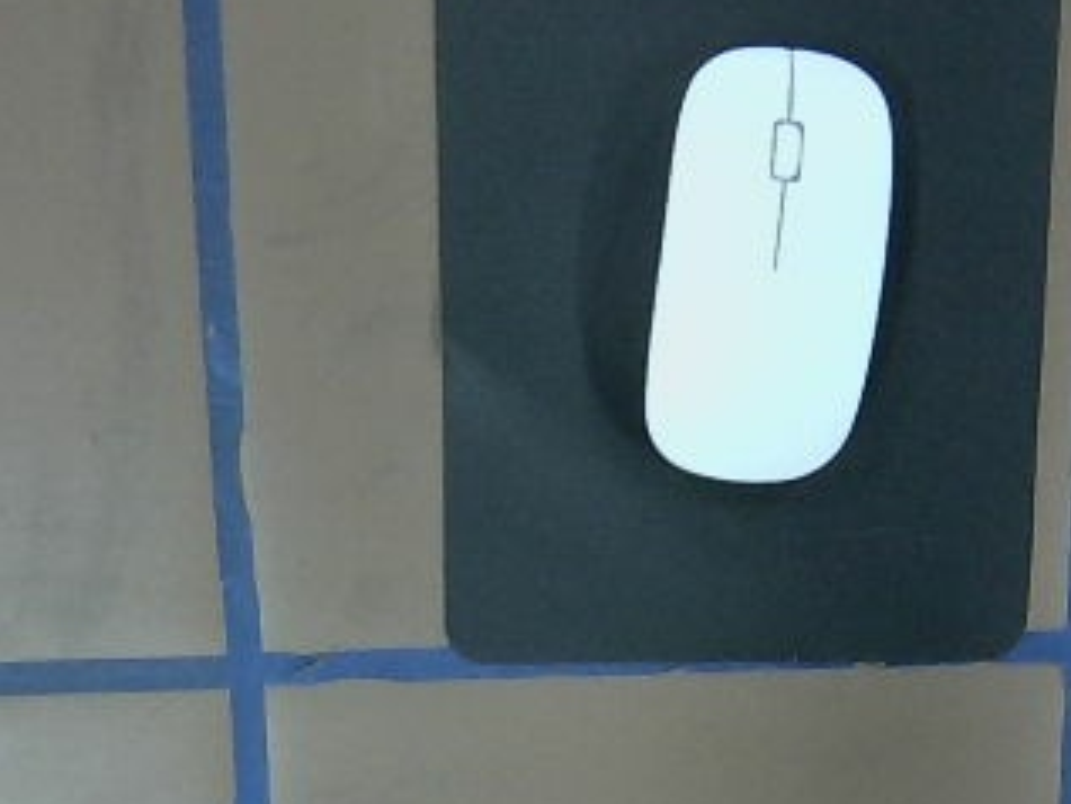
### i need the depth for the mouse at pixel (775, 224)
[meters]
~0.401 m

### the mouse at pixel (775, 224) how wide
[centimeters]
~5.8 cm

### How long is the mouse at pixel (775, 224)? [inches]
~4.4 in

